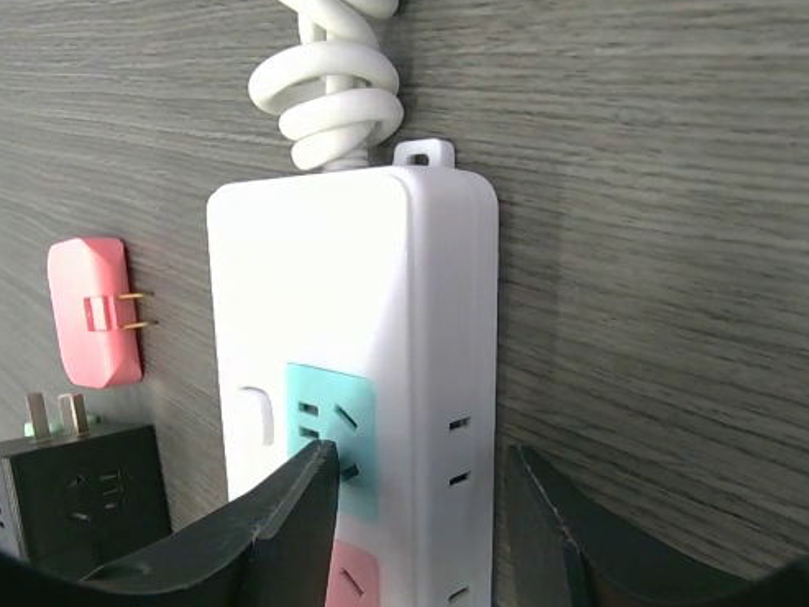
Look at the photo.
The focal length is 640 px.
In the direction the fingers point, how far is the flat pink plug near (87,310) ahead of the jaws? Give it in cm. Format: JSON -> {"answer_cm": 11.6}
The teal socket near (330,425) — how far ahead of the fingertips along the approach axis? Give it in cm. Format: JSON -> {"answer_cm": 0.6}
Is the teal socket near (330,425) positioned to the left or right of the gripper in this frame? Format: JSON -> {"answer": "left"}
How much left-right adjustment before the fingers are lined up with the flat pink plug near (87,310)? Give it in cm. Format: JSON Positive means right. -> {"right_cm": -14.6}
